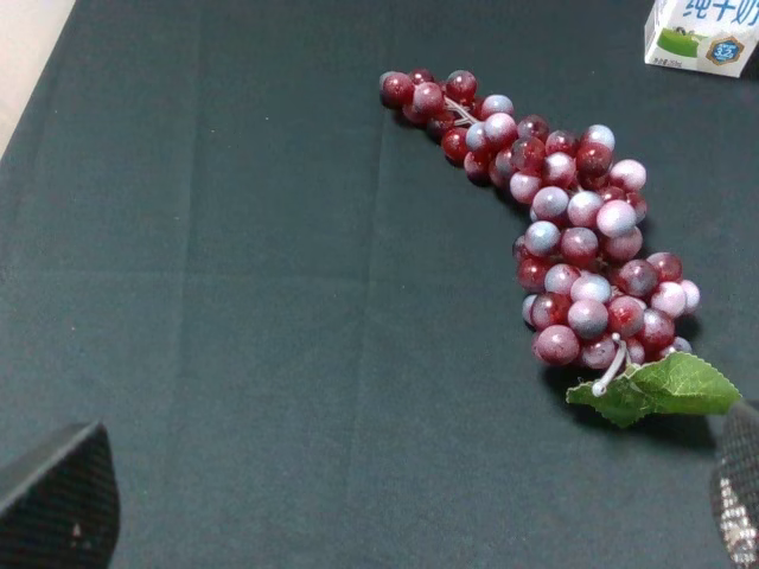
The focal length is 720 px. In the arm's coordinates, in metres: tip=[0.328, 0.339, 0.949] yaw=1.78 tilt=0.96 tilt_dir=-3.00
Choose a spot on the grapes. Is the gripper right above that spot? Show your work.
Grapes: at (569, 243)
Going straight down, the gripper lands: below the picture
Gap right in the picture ≈ 0.106 m
Gap up in the picture ≈ 0.171 m
Picture right, in the arm's axes = (cos(yaw), sin(yaw)) = (cos(1.78), sin(1.78)) = (-0.208, 0.978)
Picture up, in the arm's axes = (-sin(yaw), cos(yaw)) = (-0.978, -0.208)
Move = gap right * picture right + gap up * picture up = 0.106 * (-0.208, 0.978) + 0.171 * (-0.978, -0.208) = (-0.189, 0.068) m
New position = tip + move = (0.328, 0.339) + (-0.189, 0.068) = (0.139, 0.407) m
Distance to move = sqrt((-0.189)^2 + 0.068^2) = 0.201 m
Lined up (within 0.02 m)? 0.201 >= 0.02, so no
